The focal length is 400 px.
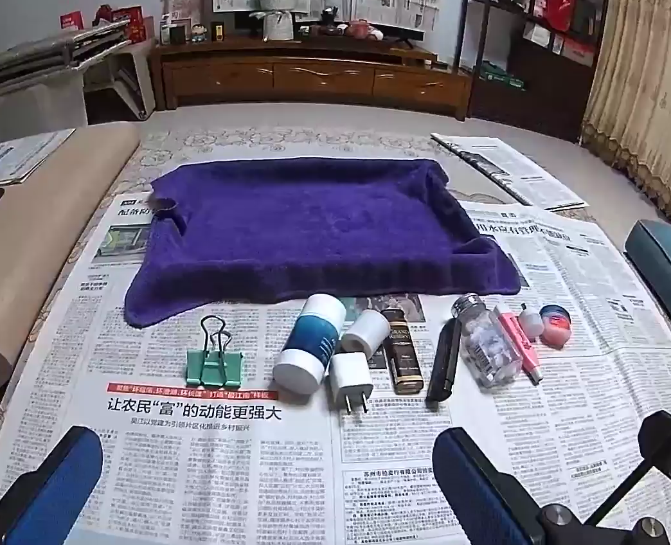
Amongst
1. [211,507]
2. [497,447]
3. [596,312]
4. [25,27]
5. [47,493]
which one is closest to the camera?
[47,493]

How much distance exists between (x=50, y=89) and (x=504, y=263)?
150.5 centimetres

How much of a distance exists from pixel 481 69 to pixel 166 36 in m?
1.888

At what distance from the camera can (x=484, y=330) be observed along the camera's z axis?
0.324 metres

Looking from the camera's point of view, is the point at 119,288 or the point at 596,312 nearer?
the point at 119,288

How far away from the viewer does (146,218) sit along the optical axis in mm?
433

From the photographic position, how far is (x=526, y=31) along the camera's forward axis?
2.063 metres

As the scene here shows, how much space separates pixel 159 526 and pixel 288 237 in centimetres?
30.4

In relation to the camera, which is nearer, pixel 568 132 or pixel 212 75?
pixel 212 75

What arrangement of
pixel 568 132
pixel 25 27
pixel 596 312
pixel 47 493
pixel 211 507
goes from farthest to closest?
pixel 568 132
pixel 25 27
pixel 596 312
pixel 211 507
pixel 47 493

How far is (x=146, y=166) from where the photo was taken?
1.779 feet

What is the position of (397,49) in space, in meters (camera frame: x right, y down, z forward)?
(0.395, -1.260, 1.975)

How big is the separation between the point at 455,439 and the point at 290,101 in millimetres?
2267

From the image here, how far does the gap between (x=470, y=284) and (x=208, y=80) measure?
2050 millimetres

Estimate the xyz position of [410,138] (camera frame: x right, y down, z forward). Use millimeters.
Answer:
(146, -252, 709)

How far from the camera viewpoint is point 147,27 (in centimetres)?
185.2

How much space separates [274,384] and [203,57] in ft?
6.971

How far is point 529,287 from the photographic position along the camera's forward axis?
0.414m

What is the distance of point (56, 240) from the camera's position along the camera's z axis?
0.352 metres

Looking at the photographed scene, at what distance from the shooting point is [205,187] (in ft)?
1.522

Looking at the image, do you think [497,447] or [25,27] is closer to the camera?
[497,447]

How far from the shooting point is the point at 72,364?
0.268m

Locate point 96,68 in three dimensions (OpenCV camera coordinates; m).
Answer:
(-1.222, -1.170, 1.660)
